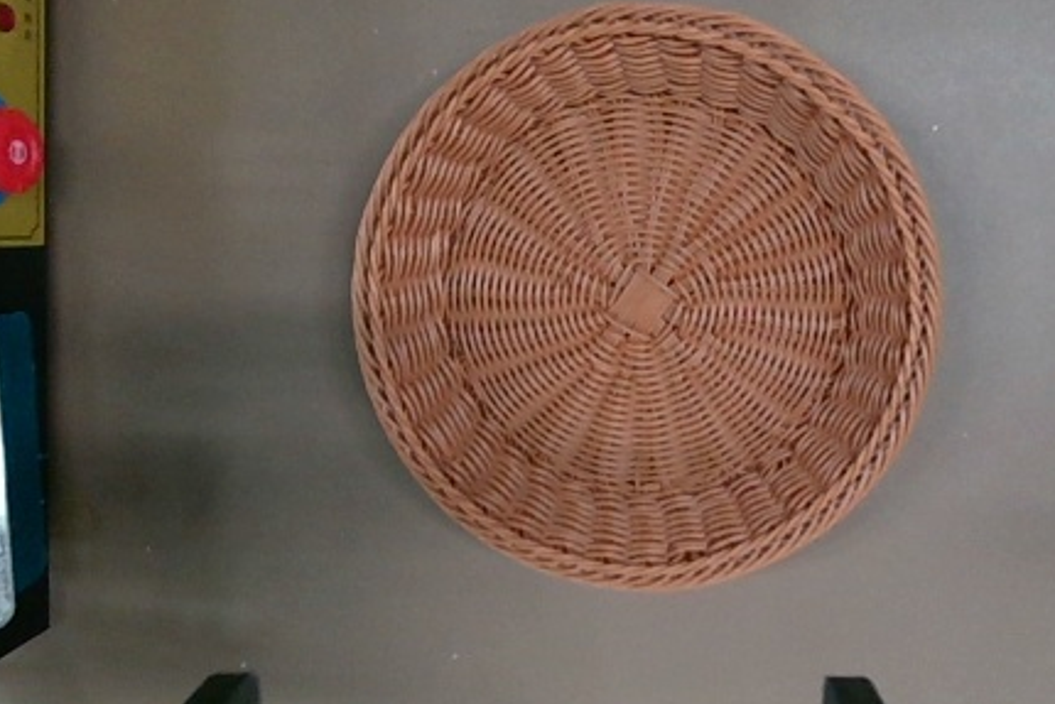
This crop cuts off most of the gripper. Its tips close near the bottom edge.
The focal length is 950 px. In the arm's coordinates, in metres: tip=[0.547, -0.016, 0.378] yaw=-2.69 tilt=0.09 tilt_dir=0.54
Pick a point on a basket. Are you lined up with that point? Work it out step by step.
Basket: at (648, 273)
Where the gripper would land: (653, 366)
Gap right in the picture ≈ -0.002 m
Gap up in the picture ≈ 0.051 m
Picture right, in the arm's axes = (cos(yaw), sin(yaw)) = (cos(-2.69), sin(-2.69)) = (-0.900, -0.436)
Picture up, in the arm's axes = (-sin(yaw), cos(yaw)) = (0.436, -0.900)
Move = gap right × picture right + gap up × picture up = -0.002 × (-0.900, -0.436) + 0.051 × (0.436, -0.900) = (0.024, -0.045) m
Target = tip + move = (0.547, -0.016) + (0.024, -0.045) = (0.571, -0.061) m
Length of the move = √(0.024² + (-0.045)²) = 0.051 m
Lined up (within 0.02 m)? 0.051 ≥ 0.02, so no
